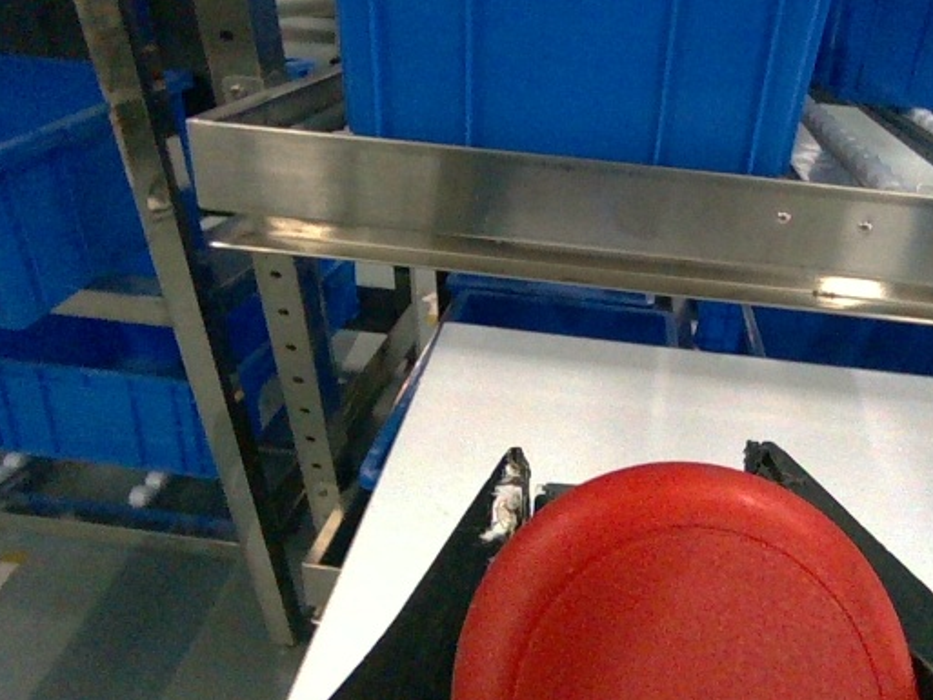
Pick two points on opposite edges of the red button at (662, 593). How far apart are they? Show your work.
Actual span ≈ 3.7 cm
Endpoints: (475, 593), (888, 593)
Span in pixels = 888 - 475 = 413 px
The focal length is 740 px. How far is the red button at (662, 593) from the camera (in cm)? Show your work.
Depth = focal length * actual span / span in pixels = 740 * 3.7 / 413 = 6.6 cm
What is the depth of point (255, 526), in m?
0.93
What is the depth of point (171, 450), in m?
1.04
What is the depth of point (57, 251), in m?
0.69
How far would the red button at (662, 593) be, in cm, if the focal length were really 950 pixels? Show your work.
Depth = focal length * actual span / span in pixels = 950 * 3.7 / 413 = 8.5 cm
